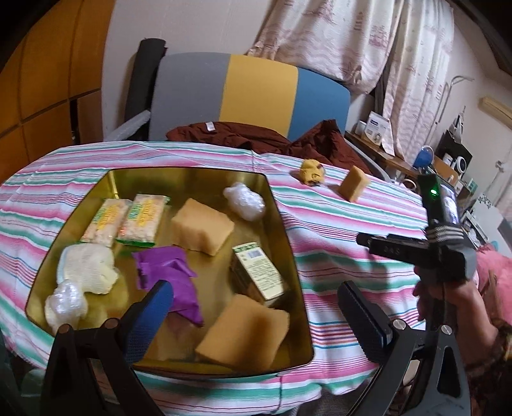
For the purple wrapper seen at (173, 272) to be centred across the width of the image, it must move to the right.
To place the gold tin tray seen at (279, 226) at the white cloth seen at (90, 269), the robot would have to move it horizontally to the left in the image.
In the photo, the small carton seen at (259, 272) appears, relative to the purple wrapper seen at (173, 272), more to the right.
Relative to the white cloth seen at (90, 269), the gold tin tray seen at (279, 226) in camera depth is farther.
